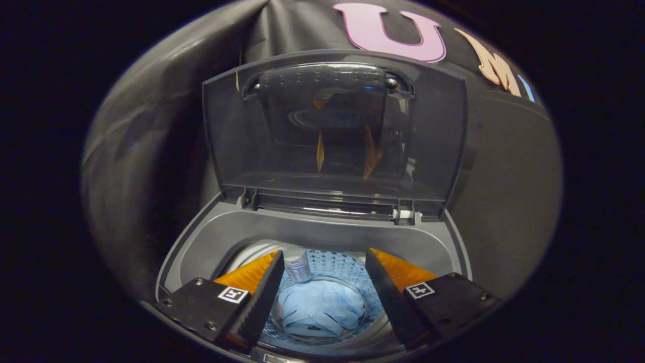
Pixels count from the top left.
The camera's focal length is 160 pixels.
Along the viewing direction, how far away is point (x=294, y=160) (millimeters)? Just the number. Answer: 197
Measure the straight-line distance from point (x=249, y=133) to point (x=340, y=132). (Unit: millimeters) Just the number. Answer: 116
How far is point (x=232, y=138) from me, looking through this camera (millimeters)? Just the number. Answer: 195
